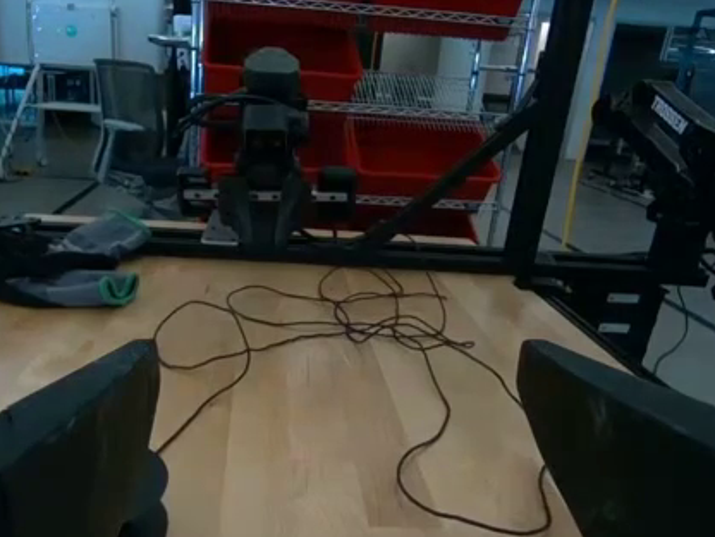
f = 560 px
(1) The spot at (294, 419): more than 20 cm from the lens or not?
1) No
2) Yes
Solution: 2) Yes
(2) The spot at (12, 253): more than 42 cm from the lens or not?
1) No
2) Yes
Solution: 2) Yes
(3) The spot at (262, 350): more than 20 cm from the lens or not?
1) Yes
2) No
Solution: 1) Yes
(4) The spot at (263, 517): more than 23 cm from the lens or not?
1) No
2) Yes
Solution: 2) Yes
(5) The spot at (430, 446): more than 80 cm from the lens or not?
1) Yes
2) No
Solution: 2) No
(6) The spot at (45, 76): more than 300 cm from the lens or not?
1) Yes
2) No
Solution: 1) Yes
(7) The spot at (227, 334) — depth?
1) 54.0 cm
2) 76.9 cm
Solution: 1) 54.0 cm
